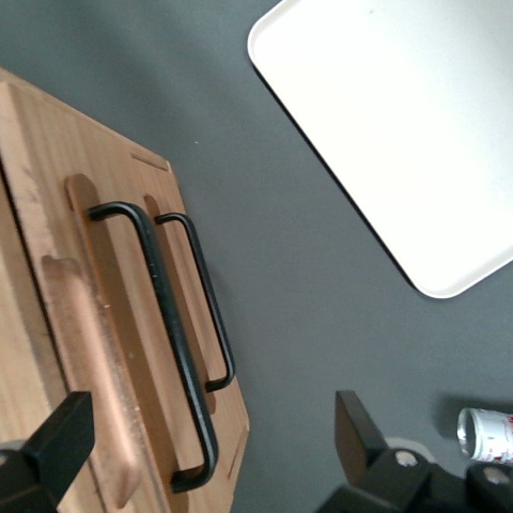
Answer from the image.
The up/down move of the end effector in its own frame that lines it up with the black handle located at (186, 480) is 8.2 cm down.
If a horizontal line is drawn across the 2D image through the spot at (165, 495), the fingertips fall above it.
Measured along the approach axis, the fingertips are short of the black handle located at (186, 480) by 6.6 cm.
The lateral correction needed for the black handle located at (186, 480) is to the left.
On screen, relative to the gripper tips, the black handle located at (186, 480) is lower.
